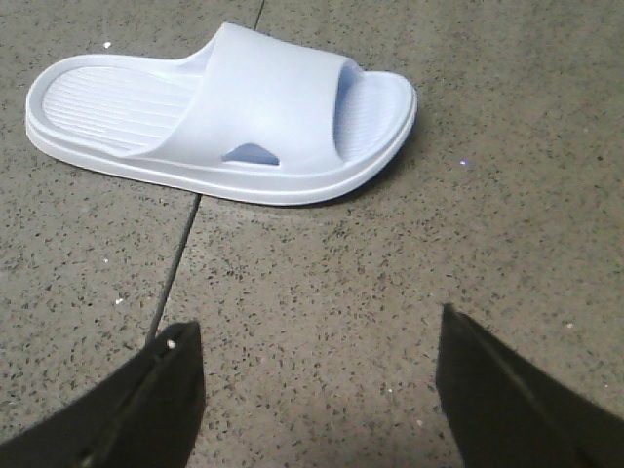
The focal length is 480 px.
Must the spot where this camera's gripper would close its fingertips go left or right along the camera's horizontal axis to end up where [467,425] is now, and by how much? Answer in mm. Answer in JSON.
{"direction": "right", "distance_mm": 29}

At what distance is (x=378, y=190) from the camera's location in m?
0.284

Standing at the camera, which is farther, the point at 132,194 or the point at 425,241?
the point at 132,194

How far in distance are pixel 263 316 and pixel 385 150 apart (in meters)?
0.112

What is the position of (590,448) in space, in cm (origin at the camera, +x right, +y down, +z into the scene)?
(3.6, 2.9, 6.3)

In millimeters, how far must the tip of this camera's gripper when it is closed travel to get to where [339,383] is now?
111

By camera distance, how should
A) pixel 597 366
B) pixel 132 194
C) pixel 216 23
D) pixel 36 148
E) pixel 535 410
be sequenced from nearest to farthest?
pixel 535 410 < pixel 597 366 < pixel 132 194 < pixel 36 148 < pixel 216 23

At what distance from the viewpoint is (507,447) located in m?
0.080

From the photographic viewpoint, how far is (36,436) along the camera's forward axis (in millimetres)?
70

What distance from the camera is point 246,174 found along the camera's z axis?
10.40 inches

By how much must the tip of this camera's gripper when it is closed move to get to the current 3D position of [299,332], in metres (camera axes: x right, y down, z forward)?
(-0.007, 0.022, 0.117)

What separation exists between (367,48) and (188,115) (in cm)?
17.0

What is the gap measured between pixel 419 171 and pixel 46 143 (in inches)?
8.77

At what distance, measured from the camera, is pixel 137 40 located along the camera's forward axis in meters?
0.372

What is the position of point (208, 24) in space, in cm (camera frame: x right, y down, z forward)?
(-8.0, -15.7, 38.3)

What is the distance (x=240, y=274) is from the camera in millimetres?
253

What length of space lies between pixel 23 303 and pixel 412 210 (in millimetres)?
211

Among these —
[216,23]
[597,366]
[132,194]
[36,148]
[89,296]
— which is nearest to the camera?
[597,366]

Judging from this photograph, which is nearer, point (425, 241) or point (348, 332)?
point (348, 332)

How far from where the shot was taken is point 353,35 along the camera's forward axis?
1.220 ft

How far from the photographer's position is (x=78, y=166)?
0.954 ft

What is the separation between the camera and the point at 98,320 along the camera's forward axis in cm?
23.9

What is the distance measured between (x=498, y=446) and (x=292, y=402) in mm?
143

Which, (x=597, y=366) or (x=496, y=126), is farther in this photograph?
(x=496, y=126)

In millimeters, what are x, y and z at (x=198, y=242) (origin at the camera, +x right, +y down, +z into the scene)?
(-61, 11, 265)

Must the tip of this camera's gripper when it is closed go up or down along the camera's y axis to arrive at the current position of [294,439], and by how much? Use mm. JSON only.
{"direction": "down", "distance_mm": 60}

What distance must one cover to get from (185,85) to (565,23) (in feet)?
0.958
